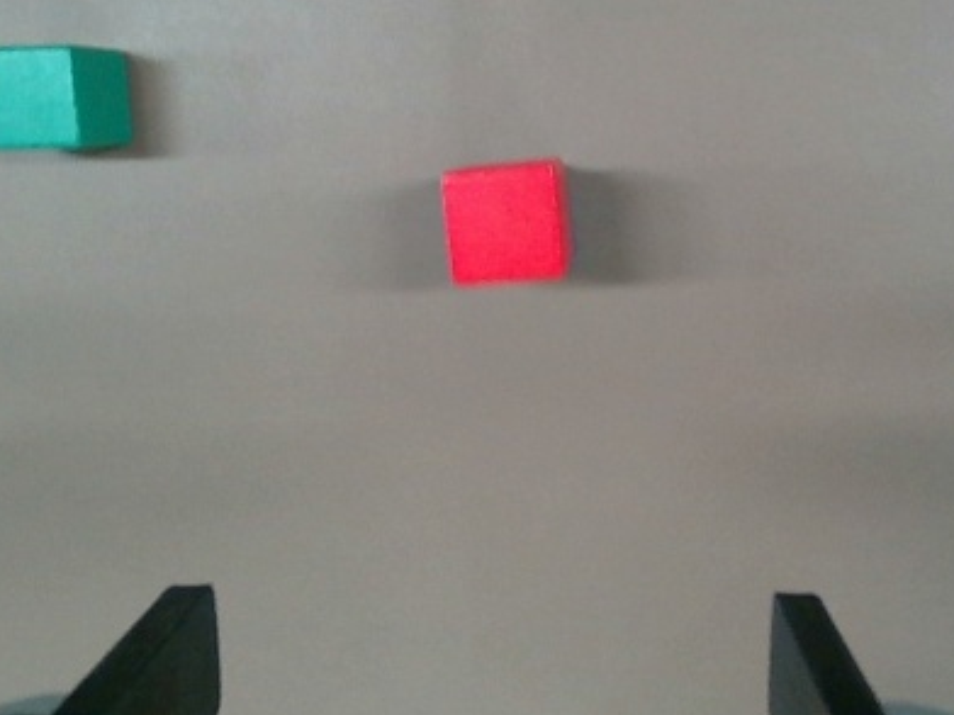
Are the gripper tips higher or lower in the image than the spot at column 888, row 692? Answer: In the image, the gripper tips appear higher than the spot at column 888, row 692.
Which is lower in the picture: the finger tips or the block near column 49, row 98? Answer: In the picture, the finger tips appear lower than the block near column 49, row 98.
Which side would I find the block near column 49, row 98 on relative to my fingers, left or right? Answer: Hmm, left.
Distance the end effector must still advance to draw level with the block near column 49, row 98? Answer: Estimated 30.7 centimetres.
